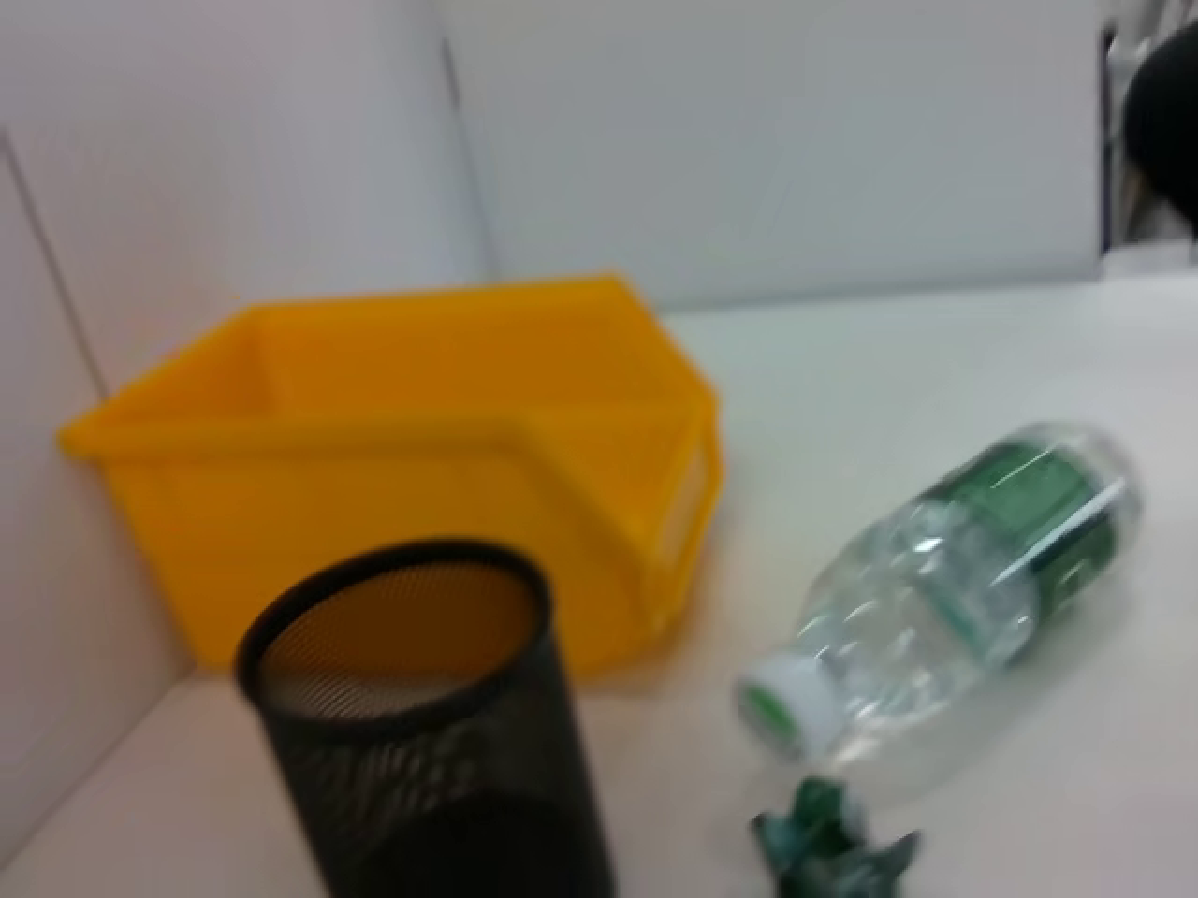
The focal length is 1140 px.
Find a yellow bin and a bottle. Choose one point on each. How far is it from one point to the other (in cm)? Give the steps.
Yellow bin: pixel (322, 429), depth ≈ 37.9 cm
Bottle: pixel (933, 599), depth ≈ 35.1 cm
Gap across the image ≈ 20.1 cm
Depth gap = 37.9 - 35.1 = 2.8 cm
Straight-line distance = sqrt(gap across the image^2 + depth gap^2) = sqrt(20.1^2 + 2.8^2) = 20.3 cm
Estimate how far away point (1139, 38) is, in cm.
185.7
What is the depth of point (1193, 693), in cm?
35.7
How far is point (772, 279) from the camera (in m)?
0.742
